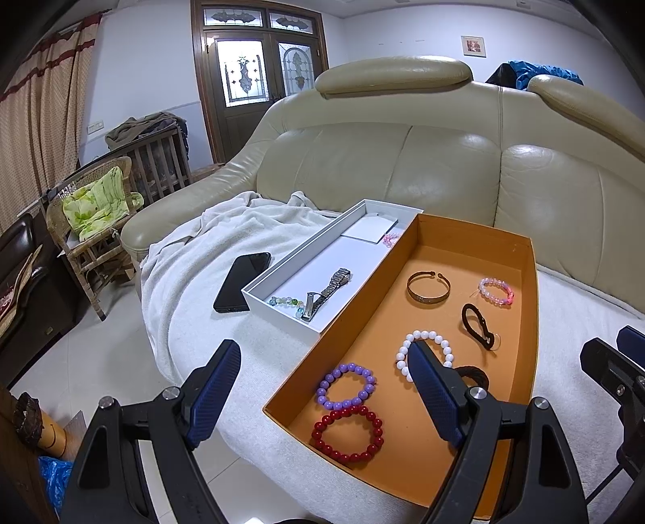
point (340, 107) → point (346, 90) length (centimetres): 6
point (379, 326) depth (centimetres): 29
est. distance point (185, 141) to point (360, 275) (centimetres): 203
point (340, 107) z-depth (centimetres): 67
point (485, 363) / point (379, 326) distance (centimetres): 14
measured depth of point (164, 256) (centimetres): 49
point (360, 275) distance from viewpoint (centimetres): 37
